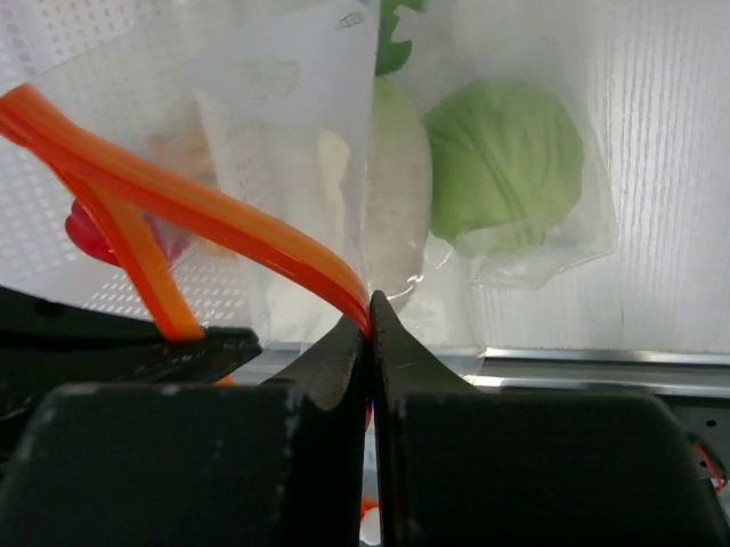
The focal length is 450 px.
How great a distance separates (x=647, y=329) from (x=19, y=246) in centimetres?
50.7

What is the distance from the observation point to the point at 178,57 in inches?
14.05

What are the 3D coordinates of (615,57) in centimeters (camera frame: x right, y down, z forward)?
(14.9, -11.2, 27.0)

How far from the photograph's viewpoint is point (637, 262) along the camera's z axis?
30.6 centimetres

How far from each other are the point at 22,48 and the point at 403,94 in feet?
1.045

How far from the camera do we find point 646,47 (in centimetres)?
26.4

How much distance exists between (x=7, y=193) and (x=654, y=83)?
486mm

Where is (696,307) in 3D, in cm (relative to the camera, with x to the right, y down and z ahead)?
(22.9, 4.6, 30.4)

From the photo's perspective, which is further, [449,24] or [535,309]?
[535,309]

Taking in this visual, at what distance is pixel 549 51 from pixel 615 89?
47 millimetres

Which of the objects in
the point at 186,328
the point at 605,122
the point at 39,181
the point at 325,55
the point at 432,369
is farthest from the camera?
the point at 39,181

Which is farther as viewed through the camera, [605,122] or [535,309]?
[535,309]

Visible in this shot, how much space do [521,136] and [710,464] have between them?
0.290 m

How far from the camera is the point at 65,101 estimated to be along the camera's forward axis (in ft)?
1.244

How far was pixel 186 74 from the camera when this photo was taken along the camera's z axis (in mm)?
360

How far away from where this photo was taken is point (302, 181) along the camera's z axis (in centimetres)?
36.2

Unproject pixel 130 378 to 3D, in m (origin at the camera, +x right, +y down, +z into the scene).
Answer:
(-0.084, 0.047, 0.151)

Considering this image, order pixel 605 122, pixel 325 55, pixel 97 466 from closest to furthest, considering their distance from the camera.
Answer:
pixel 97 466 → pixel 605 122 → pixel 325 55

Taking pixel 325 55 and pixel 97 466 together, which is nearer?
pixel 97 466

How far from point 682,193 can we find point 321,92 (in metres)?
0.259

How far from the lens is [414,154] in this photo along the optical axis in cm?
33.1

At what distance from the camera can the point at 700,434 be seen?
12.79 inches

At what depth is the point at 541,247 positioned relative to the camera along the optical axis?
0.323 m
